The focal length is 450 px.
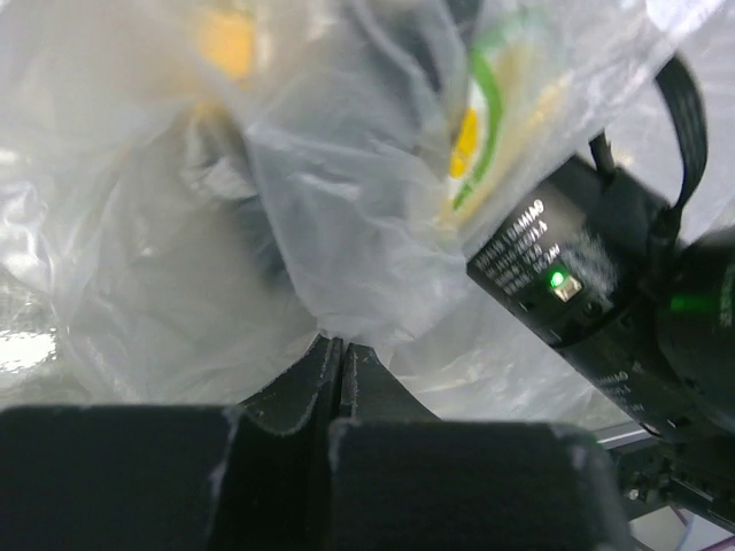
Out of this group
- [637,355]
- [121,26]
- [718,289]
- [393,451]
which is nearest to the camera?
[393,451]

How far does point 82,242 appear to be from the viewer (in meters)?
0.202

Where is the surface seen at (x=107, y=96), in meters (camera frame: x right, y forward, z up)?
(-0.116, 0.200, 0.081)

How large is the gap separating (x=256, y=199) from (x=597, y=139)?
6.25 inches

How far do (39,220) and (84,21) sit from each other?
89mm

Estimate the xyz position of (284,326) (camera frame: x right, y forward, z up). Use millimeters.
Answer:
(-45, 249, -27)

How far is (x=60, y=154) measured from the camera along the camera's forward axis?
0.194 metres

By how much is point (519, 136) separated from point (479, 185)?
0.71 inches

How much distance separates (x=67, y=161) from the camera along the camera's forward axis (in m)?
0.195

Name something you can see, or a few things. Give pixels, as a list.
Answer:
- plastic bag [346,230]

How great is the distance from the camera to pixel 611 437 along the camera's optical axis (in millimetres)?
391

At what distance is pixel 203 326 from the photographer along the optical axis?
23.2cm

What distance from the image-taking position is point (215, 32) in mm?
215

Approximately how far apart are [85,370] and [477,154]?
0.197 meters

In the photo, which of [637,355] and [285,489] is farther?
[637,355]

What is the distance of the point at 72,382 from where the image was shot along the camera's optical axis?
20.6cm

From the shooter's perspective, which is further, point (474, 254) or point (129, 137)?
point (129, 137)

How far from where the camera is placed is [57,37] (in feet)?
0.621
